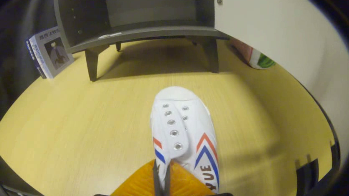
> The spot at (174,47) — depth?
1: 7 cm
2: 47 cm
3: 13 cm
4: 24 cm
2
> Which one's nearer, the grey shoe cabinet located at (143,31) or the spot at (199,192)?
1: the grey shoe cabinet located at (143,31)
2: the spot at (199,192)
2
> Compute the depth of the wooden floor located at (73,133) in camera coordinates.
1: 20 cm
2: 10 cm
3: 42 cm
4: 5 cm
1
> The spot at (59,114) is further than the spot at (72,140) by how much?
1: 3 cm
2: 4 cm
2
